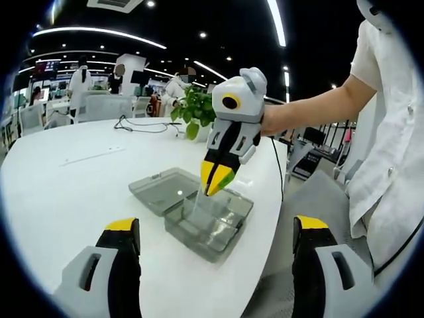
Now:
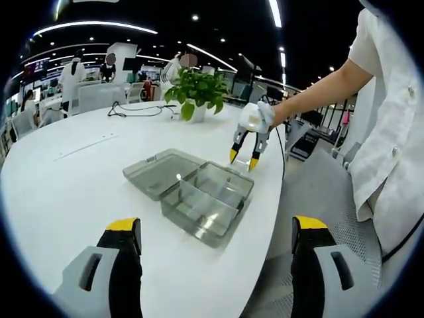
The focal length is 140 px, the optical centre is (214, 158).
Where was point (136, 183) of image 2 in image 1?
[141, 198]
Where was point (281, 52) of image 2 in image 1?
[285, 72]
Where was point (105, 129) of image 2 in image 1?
[111, 141]
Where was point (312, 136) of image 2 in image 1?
[314, 155]
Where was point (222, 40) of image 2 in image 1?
[228, 58]
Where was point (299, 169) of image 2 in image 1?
[299, 190]
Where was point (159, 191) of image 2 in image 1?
[164, 208]
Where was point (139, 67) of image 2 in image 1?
[146, 81]
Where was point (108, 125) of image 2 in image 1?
[114, 138]
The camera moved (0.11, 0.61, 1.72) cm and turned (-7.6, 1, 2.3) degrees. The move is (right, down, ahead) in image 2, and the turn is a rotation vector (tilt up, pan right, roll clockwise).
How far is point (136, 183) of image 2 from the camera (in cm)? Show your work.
Match in image 1: (141, 198)
Lens distortion: too large to triangulate
Depth ≈ 23.2 cm
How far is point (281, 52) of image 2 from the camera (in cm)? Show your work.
Match in image 1: (285, 72)
Lens distortion: too large to triangulate
Depth ≈ 298.7 cm
